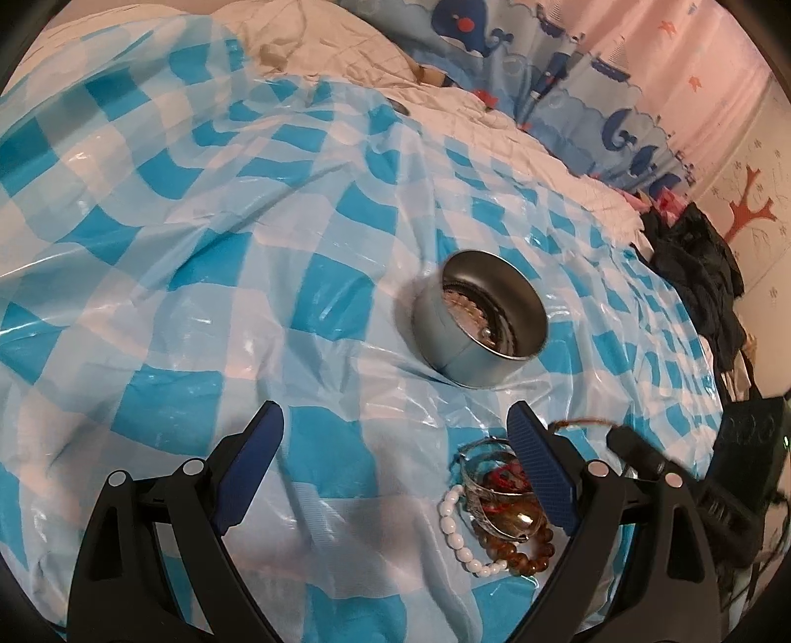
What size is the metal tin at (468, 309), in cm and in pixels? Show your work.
Real span ≈ 8.8 cm
Endpoints: (437, 271), (517, 369)
Apparent span = sqrt((517 - 437)^2 + (369 - 271)^2) = 127 px
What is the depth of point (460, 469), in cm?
17.1
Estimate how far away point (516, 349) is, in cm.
23.9
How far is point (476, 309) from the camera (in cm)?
25.4
